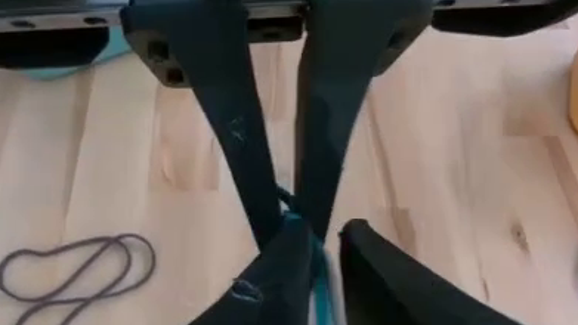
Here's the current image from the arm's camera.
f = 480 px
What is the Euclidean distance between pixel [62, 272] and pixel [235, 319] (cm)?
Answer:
22.8
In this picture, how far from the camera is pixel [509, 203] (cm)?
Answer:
28.5
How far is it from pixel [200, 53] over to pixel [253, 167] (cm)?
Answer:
3.1
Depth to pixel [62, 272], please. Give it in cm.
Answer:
25.6
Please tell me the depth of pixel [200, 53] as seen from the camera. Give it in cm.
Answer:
11.5
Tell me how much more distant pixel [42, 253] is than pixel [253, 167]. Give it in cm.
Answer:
13.9
